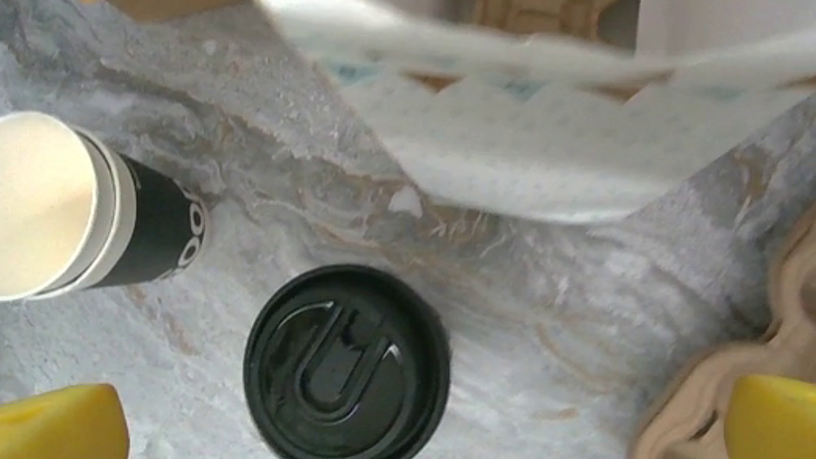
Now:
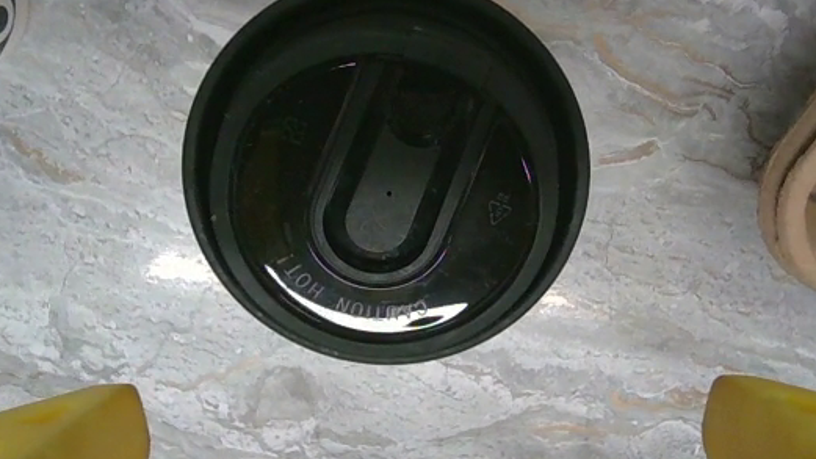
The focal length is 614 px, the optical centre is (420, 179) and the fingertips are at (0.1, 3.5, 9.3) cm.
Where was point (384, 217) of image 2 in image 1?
[329, 382]
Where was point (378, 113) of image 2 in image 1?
[337, 329]
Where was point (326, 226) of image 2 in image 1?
[301, 380]
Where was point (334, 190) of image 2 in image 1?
[309, 361]
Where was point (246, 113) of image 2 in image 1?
[281, 317]
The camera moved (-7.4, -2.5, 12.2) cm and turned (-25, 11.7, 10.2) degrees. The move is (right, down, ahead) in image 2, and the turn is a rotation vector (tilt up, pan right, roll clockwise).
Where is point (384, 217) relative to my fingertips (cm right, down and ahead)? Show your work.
In image 1: (329, 382)
Lens distortion: small
Corrected for the turn = (329, 382) rotated by (25, -11.7, -10.2) degrees = (216, 134)
Parallax in x = 216 - 384 = -168 px
Pixels from centre = 216 - 420 = -204 px
Depth = (focal length * move right - pixels from centre * move ahead) / parallax = (614 * (-7.4) - (-204) * 12.2) / (-168) = (-4543.6 - (-2488.8)) / (-168) = -2054.8 / (-168) = 12.2 cm
Right of the camera = (x - centre x) * depth / focal length = (384 - 420) * 12.2 / 614 = -0.7 cm
Down from the camera = (y - centre y) * depth / focal length = (217 - 179) * 12.2 / 614 = 0.8 cm
Offset = (right, down, depth) - fingertips = (-0.7, 0.8, 12.2) - (0.1, 3.5, 9.3) = (-0.8, -2.7, 2.9) cm
Between the fingers? no
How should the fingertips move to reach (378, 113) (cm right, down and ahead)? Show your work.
In image 1: (337, 329)
Lens distortion: small
Corrected for the turn = (337, 329) rotated by (25, -11.7, -10.2) degrees = (210, 82)
Parallax in x = 210 - 378 = -168 px
Pixels from centre = 210 - 420 = -210 px
Depth = (focal length * move right - pixels from centre * move ahead) / parallax = (614 * (-7.4) - (-210) * 12.2) / (-168) = (-4543.6 - (-2562)) / (-168) = -1981.6 / (-168) = 11.8 cm
Right of the camera = (x - centre x) * depth / focal length = (378 - 420) * 11.8 / 614 = -0.8 cm
Down from the camera = (y - centre y) * depth / focal length = (113 - 179) * 11.8 / 614 = -1.3 cm
Offset = (right, down, depth) - fingertips = (-0.8, -1.3, 11.8) - (0.1, 3.5, 9.3) = (-0.9, -4.8, 2.5) cm
Between the fingers? no
